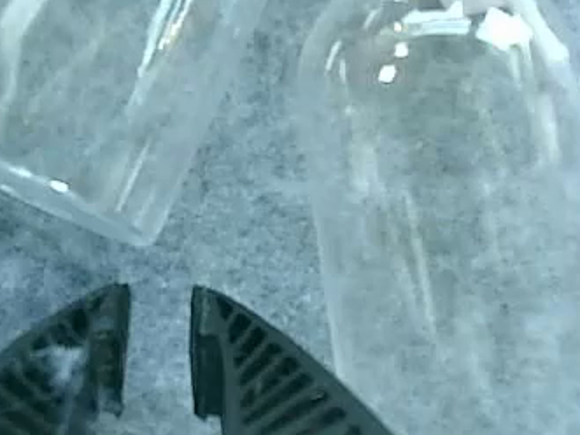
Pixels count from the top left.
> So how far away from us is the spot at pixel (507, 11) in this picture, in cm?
15.0 cm
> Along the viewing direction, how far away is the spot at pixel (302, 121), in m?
0.142 m
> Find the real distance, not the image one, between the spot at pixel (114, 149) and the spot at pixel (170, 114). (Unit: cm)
1.2 cm
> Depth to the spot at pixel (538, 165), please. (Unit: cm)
14.9 cm
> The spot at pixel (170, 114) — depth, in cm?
13.8 cm
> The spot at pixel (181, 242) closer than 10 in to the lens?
Yes
